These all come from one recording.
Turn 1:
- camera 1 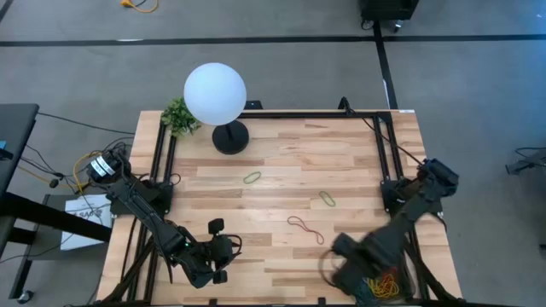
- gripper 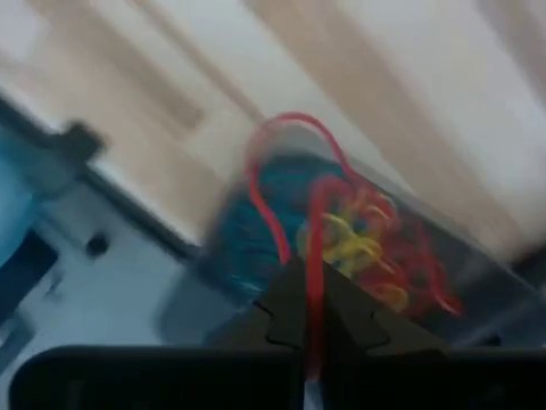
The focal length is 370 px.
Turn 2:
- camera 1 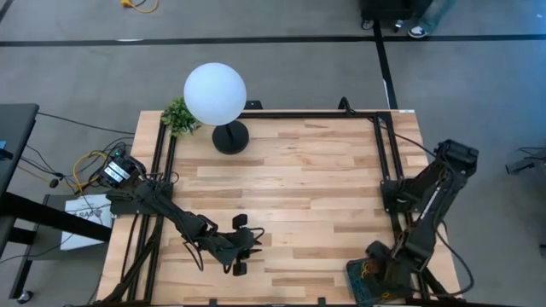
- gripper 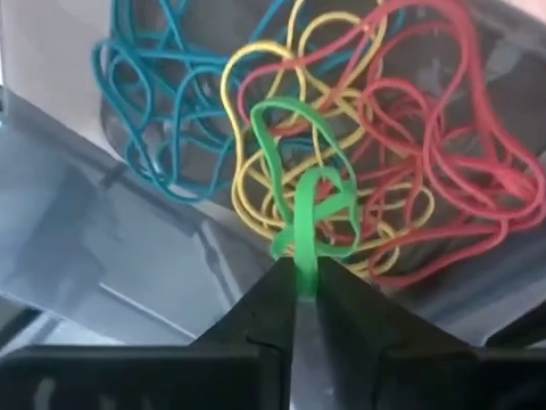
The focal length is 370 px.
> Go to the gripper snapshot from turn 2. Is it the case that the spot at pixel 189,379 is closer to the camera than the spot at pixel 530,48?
Yes.
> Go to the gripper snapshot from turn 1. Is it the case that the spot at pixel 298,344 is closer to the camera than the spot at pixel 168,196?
Yes.
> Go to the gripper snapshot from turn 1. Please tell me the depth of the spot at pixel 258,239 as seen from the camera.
That's 268 mm.
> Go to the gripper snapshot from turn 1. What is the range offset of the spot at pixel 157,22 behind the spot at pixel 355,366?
145 mm behind.
